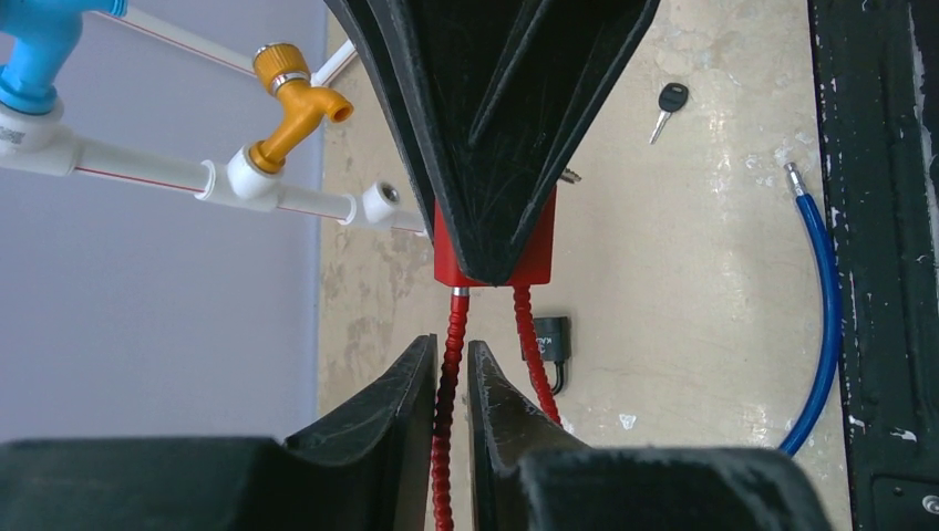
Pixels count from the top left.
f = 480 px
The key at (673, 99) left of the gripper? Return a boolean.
false
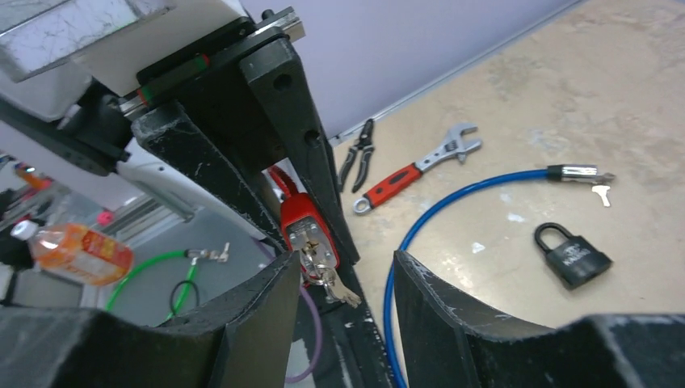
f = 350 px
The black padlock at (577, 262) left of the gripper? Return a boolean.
false
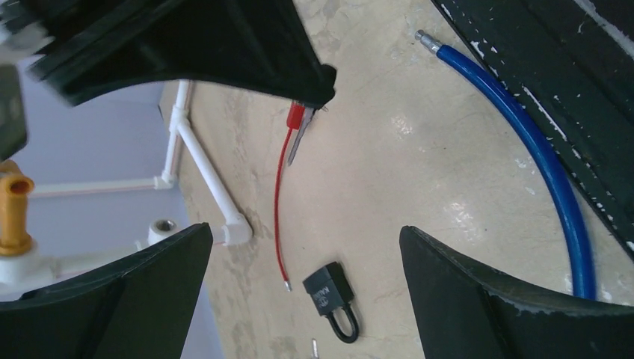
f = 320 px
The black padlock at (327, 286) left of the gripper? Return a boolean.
false
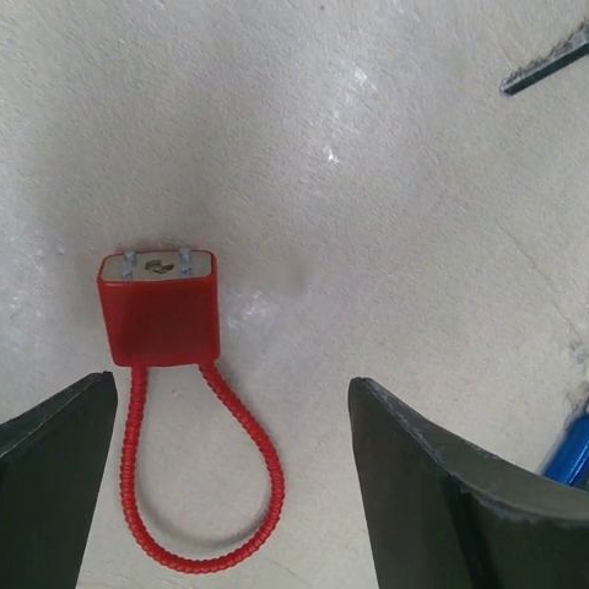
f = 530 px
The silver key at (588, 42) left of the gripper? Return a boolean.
false
